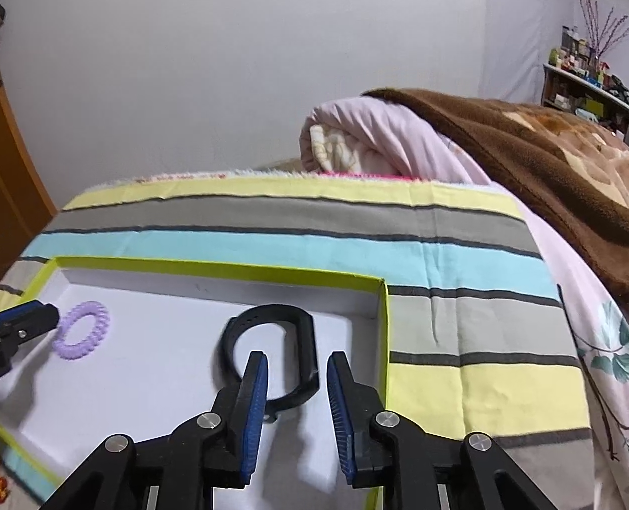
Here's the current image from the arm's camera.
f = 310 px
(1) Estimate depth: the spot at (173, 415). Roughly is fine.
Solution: 14 centimetres
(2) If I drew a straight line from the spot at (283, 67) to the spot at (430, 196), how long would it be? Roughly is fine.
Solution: 103 centimetres
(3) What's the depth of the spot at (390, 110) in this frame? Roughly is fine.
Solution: 49 centimetres
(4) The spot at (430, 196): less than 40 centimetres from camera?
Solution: yes
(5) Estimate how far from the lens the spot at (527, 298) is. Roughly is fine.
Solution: 18 centimetres
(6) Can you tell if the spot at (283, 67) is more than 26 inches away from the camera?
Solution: yes
